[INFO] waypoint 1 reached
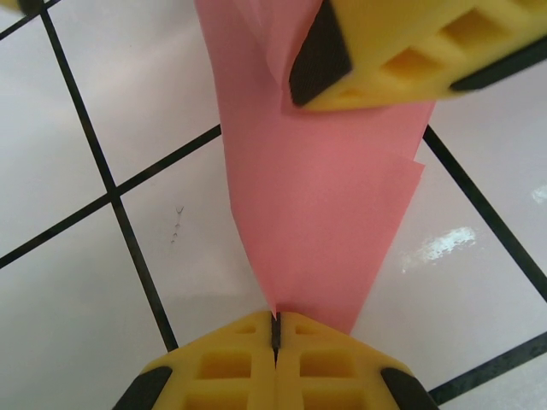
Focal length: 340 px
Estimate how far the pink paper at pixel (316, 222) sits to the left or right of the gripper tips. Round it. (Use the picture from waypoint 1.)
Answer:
right by 1 centimeter
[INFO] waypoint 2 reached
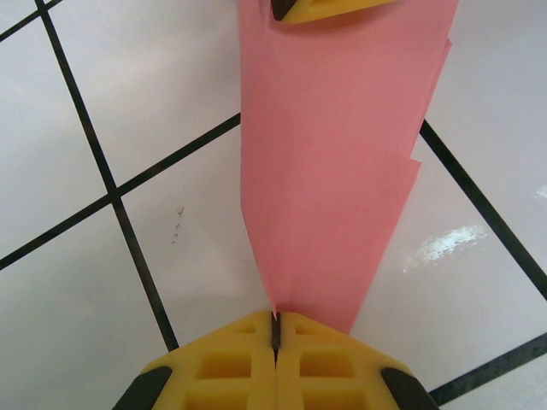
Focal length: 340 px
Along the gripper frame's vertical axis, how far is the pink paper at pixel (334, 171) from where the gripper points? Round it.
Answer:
up by 4 centimeters
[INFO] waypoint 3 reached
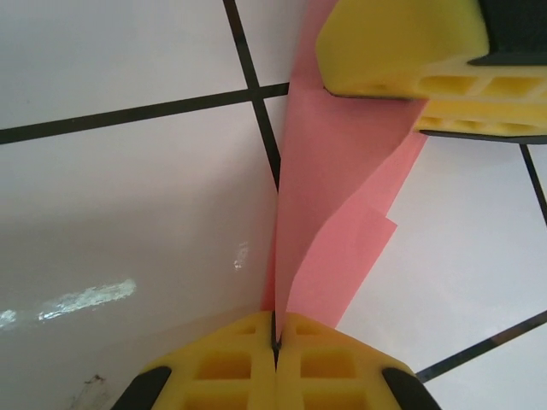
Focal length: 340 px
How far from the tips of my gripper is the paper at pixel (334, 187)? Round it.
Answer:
around 4 centimeters
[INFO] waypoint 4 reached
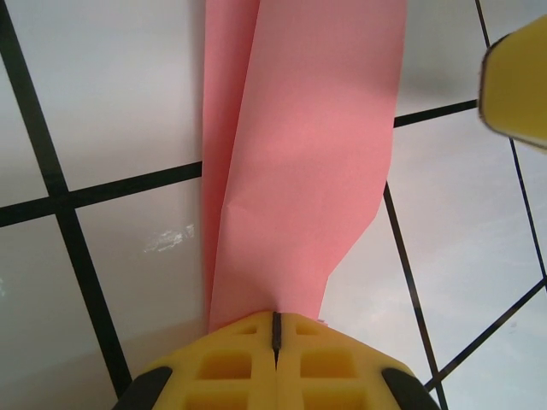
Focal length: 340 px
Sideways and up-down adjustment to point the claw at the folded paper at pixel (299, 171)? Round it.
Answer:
right by 1 centimeter and up by 4 centimeters
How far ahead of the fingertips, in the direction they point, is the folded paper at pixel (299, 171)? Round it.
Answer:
around 3 centimeters
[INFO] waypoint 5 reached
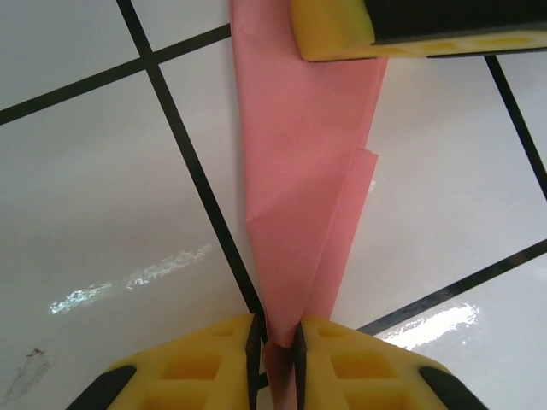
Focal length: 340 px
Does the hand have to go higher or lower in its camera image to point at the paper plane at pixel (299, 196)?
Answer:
up
